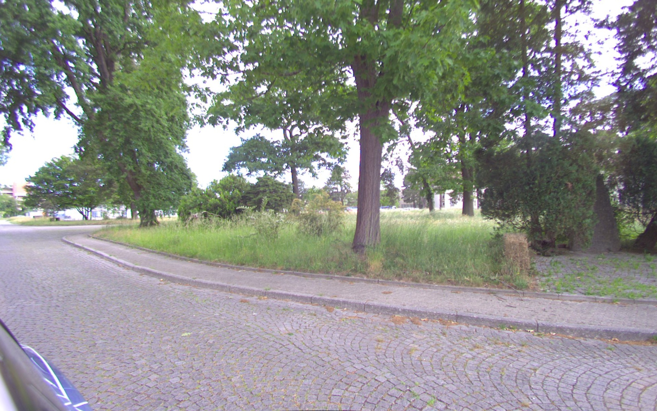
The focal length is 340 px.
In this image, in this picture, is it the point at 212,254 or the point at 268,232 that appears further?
the point at 268,232

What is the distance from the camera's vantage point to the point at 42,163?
57877 mm

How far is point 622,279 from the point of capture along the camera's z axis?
6102mm

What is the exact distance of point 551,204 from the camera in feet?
29.2

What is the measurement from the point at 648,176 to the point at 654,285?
5.08 meters

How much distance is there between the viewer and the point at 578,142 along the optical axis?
8.90 meters

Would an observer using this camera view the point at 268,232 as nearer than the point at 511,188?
No

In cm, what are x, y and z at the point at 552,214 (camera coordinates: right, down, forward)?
(598, 25, 893)

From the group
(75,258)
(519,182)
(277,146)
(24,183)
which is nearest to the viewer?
(519,182)

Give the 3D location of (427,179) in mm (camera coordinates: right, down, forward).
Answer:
(11047, -2543, 36328)

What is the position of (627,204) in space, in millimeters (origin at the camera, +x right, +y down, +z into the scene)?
(10127, -4, 11359)

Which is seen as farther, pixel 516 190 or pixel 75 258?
pixel 75 258

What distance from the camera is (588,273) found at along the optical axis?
6.71 m

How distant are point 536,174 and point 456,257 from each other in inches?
136

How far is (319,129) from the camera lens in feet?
29.2

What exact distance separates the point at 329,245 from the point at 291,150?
21568 mm

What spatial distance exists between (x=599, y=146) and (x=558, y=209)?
1.87 meters

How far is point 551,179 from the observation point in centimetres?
897

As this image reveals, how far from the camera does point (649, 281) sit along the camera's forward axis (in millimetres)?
6232

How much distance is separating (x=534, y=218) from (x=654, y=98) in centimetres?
503

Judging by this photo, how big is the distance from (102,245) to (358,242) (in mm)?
13714

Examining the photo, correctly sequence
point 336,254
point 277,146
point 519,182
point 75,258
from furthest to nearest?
point 277,146, point 75,258, point 519,182, point 336,254

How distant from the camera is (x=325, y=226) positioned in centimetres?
1323
